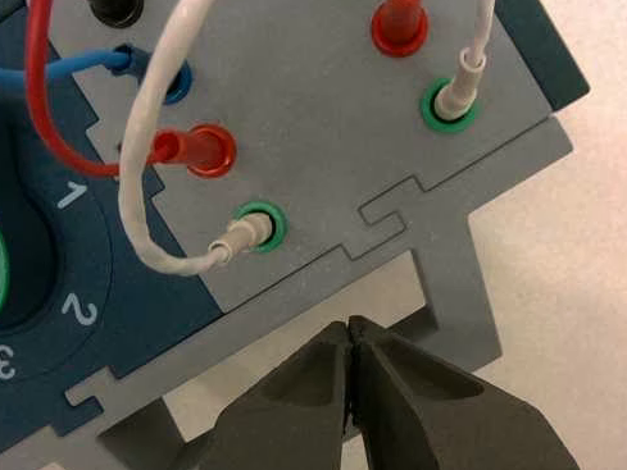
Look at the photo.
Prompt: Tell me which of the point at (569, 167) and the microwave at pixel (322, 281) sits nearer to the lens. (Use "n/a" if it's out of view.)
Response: n/a

Prompt: How far is the point at (287, 194) to the point at (553, 332), in mm? Roughly is fine.
Response: 141

Prompt: Point to the grey end handle, then give the depth in mm. (Use "n/a" if it's out of view.)
Response: (464, 279), 138 millimeters

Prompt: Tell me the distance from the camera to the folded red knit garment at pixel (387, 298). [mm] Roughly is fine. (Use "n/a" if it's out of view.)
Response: n/a

